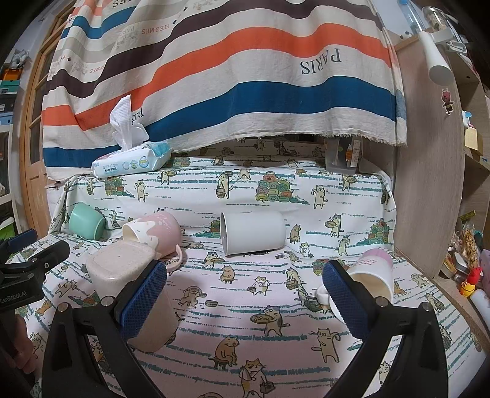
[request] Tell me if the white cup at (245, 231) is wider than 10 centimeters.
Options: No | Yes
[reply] No
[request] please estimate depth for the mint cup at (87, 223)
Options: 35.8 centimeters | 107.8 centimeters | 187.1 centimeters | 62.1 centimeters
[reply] 35.8 centimeters
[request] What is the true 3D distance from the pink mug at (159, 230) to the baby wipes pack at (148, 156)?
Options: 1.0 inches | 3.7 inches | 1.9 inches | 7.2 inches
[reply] 7.2 inches
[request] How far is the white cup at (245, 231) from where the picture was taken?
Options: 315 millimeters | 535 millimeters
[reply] 315 millimeters
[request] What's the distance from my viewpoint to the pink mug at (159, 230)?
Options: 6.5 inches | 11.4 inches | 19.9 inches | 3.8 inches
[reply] 11.4 inches
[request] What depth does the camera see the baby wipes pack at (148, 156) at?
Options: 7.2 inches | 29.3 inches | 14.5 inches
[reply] 14.5 inches
